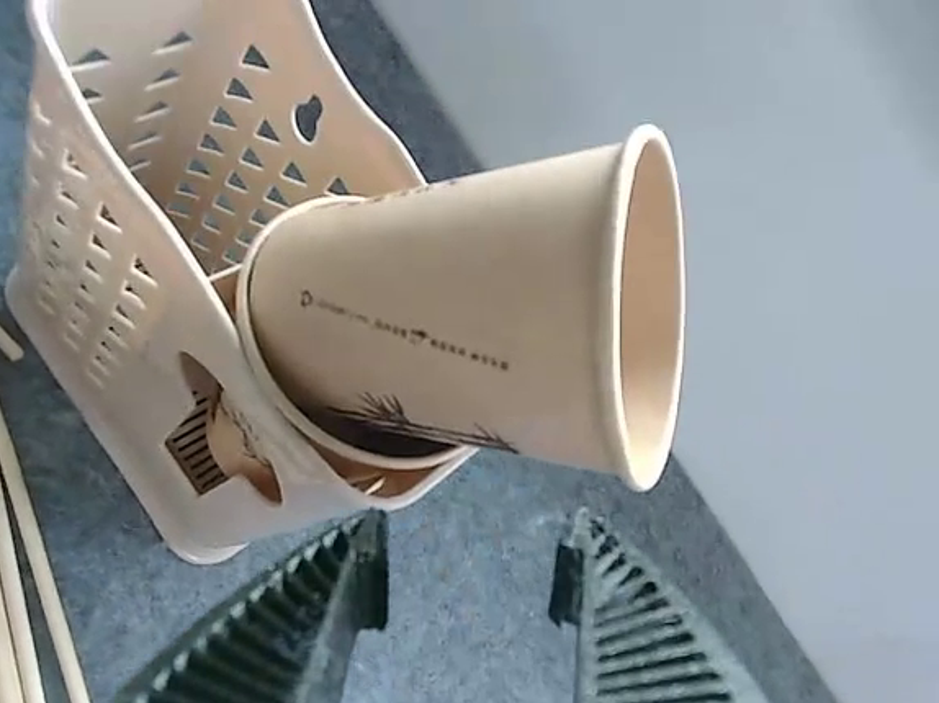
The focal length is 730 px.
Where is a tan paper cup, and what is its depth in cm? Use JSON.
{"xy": [493, 309], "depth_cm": 13.0}
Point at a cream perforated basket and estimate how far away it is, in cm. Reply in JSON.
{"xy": [192, 118], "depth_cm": 25.4}
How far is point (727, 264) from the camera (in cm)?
39.5
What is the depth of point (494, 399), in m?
0.137
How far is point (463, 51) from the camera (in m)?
0.434
